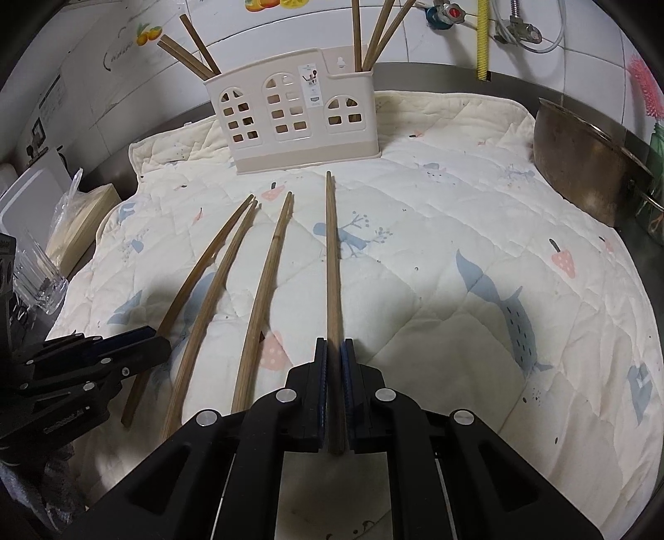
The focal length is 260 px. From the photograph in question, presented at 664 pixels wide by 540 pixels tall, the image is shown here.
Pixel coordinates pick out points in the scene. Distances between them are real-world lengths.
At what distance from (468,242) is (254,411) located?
0.166 m

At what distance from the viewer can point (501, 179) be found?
21.3cm

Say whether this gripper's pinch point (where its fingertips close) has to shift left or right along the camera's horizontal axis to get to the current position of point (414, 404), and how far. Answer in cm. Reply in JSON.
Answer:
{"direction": "right", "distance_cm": 2.6}

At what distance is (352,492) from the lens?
80 mm

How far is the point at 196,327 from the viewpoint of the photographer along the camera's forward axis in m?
0.148

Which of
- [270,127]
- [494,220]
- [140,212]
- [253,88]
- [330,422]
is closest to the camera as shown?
[330,422]

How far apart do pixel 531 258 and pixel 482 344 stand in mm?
85

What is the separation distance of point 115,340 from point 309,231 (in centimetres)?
16.5

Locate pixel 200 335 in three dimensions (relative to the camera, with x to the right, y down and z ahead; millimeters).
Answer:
(-84, 34, 146)

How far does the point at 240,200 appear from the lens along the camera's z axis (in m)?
0.258

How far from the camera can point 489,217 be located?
176 millimetres

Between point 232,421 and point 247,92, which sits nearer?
point 232,421

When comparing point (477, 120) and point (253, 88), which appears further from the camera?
point (477, 120)

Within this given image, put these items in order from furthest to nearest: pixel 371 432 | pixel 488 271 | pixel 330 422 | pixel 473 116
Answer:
pixel 473 116 > pixel 488 271 > pixel 330 422 > pixel 371 432

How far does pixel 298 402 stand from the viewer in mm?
78

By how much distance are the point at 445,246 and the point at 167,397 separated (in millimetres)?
206

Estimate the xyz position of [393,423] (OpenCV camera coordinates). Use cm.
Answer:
(1.9, 4.3, 6.8)

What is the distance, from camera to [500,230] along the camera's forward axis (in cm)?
16.4

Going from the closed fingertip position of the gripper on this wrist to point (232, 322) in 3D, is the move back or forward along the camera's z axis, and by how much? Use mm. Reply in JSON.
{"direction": "forward", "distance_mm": 22}

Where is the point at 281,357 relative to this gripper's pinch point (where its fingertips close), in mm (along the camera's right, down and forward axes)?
(-27, 4, 1)

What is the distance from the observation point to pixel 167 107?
0.326 meters

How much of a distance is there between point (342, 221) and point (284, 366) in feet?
0.395

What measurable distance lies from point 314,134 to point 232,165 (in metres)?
0.154

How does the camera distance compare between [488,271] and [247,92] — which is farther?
[247,92]

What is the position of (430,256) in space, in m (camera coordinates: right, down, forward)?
(0.065, -0.017, 0.158)

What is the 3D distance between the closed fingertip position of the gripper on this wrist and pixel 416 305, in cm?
5.2

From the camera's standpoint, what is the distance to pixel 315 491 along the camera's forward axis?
82mm
